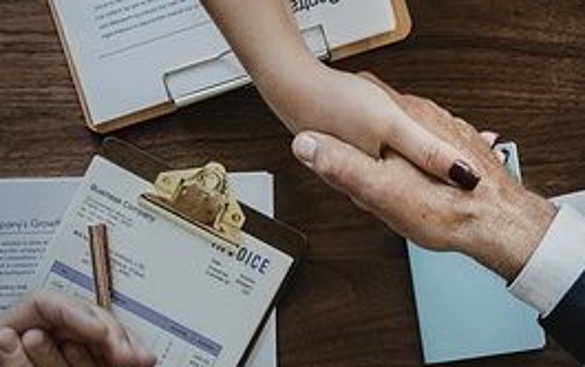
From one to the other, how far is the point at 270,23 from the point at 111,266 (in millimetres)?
328

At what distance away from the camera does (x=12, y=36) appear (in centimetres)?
127

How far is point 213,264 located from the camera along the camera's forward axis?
4.11 ft

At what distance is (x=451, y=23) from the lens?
122 cm

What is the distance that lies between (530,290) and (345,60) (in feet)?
1.12

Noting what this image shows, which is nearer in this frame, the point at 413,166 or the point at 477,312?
the point at 413,166

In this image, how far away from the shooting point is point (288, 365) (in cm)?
125

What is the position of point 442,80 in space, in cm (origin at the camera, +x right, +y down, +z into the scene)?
(14, -10, 122)

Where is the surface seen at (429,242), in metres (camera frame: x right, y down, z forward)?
(0.10, 0.04, 0.99)

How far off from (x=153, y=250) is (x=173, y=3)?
234mm

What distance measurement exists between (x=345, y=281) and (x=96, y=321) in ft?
0.83

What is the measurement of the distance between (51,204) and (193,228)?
0.45 ft

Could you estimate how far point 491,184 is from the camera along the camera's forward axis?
100 cm

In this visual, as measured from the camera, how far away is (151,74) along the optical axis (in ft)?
4.08

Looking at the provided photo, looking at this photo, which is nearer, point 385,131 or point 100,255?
point 385,131

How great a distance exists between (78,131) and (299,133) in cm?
30

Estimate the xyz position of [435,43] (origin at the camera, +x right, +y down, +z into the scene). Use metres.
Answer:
(0.13, -0.13, 1.22)

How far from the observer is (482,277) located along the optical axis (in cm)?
121

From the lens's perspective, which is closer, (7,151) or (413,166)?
(413,166)

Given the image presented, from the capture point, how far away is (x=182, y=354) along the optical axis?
4.11 feet

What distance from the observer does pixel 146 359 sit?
3.63 feet
